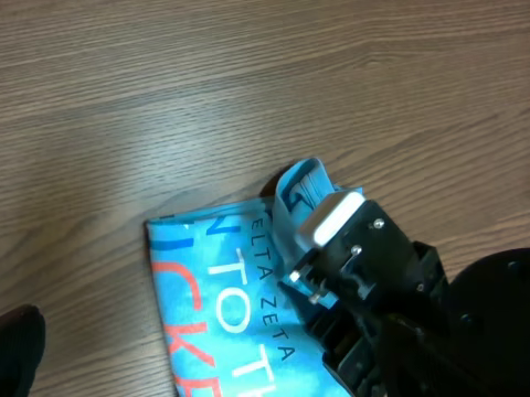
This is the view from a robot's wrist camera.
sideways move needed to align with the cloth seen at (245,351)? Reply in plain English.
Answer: Best guess: 0.029 m to the right.
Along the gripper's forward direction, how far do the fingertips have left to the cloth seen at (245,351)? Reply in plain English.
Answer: The cloth seen at (245,351): 0.151 m.
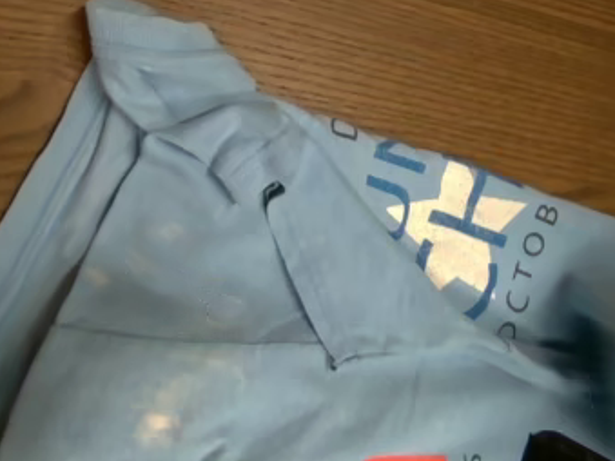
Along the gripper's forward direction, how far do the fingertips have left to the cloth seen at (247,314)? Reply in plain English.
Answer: The cloth seen at (247,314): 0.168 m.
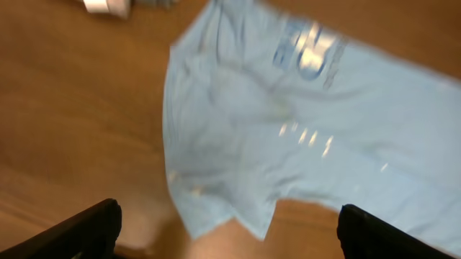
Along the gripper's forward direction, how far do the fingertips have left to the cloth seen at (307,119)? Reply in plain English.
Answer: The cloth seen at (307,119): 0.327 m.
